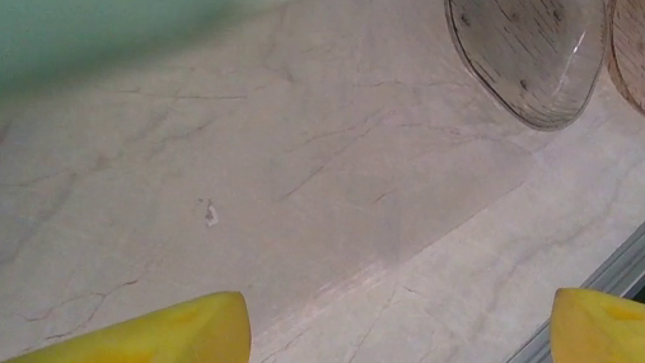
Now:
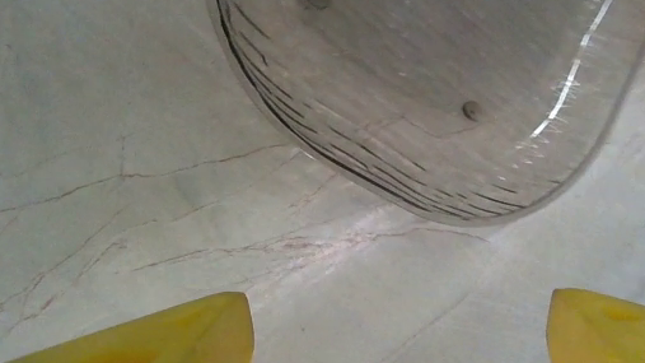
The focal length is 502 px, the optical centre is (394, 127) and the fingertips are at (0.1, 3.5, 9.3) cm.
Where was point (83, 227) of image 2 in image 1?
[381, 101]
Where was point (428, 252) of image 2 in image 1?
[507, 153]
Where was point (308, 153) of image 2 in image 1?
[460, 89]
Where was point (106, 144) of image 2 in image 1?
[391, 67]
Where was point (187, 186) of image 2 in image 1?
[417, 92]
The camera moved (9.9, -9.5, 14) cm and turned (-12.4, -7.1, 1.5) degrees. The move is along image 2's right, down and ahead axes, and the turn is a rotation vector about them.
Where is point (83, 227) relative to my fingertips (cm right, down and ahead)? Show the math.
Match in image 1: (381, 101)
Lens distortion: small
With the camera's turn undone = (381, 101) rotated by (12.4, 7.1, -1.5) degrees = (442, -12)
Disparity in x = 442 - 83 = 359 px
Pixels from centre = 442 - 394 = 48 px
Depth = (focal length * move right - pixels from centre * move ahead) / disparity = (502 * 9.9 - 48 * 14) / 359 = (4969.8 - 672) / 359 = 4297.8 / 359 = 12.0 cm
Right of the camera = (x - centre x) * depth / focal length = (83 - 394) * 12.0 / 502 = -7.4 cm
Down from the camera = (y - centre y) * depth / focal length = (227 - 127) * 12.0 / 502 = 2.4 cm
From the fingertips = (right, down, depth) - fingertips = (-7.4, 2.4, 12.0) - (0.1, 3.5, 9.3) = (-7.5, -1.1, 2.7) cm
Would the fingertips close on that exact spot? no
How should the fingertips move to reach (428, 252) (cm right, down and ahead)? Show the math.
Match in image 1: (507, 153)
Lens distortion: small
With the camera's turn undone = (507, 153) rotated by (12.4, 7.1, -1.5) degrees = (576, 38)
Disparity in y = 38 - 252 = -214 px
Pixels from centre = 38 - 127 = -89 px
Depth = (focal length * move down - pixels from centre * move ahead) / disparity = (502 * (-9.5) - (-89) * 14) / (-214) = (-4769 - (-1246)) / (-214) = -3523 / (-214) = 16.5 cm
Right of the camera = (x - centre x) * depth / focal length = (428 - 394) * 16.5 / 502 = 1.1 cm
Down from the camera = (y - centre y) * depth / focal length = (252 - 127) * 16.5 / 502 = 4.1 cm
From the fingertips = (right, down, depth) - fingertips = (1.1, 4.1, 16.5) - (0.1, 3.5, 9.3) = (1.0, 0.6, 7.2) cm
Would the fingertips close on that exact spot? no
